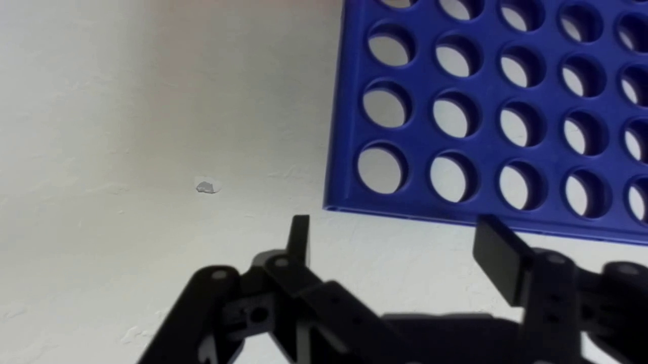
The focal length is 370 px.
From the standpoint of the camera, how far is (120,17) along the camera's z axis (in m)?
0.263

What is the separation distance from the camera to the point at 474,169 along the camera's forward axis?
169 mm

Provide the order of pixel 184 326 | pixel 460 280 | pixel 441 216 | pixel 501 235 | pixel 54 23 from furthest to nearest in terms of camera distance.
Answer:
pixel 460 280 → pixel 54 23 → pixel 441 216 → pixel 501 235 → pixel 184 326

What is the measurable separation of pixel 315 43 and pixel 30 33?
0.195 metres

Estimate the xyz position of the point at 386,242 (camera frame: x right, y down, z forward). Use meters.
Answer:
(0.047, 0.046, 0.294)

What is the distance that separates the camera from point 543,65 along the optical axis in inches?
7.34

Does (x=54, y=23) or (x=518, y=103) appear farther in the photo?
(x=54, y=23)

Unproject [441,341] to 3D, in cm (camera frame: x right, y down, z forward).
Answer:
(2.7, 3.7, 8.7)

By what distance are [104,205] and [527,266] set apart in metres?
0.243

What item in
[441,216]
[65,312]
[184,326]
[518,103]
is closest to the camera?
[184,326]

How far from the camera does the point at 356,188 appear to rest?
6.07 inches

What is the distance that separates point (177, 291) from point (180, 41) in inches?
6.96

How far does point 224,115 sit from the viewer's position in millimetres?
270

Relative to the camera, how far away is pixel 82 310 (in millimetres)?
232

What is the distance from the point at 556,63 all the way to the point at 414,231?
0.158 meters

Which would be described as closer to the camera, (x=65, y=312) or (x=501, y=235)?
(x=501, y=235)

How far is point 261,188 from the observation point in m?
0.271

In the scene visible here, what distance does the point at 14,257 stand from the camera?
0.743 feet

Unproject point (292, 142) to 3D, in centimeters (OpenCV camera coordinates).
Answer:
(-2.6, -3.1, 28.1)

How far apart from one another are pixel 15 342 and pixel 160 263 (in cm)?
8.9

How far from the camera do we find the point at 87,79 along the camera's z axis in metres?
0.251

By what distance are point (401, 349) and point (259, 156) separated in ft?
0.708
